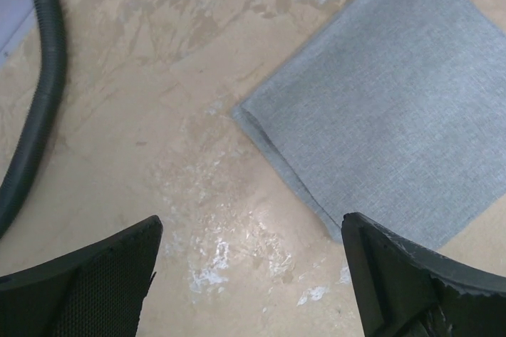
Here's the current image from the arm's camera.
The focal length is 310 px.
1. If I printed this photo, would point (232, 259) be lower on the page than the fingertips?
yes
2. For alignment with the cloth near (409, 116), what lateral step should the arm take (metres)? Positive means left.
-0.151
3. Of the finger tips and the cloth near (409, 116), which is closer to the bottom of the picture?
the finger tips
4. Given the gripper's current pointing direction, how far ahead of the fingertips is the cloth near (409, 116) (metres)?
0.174
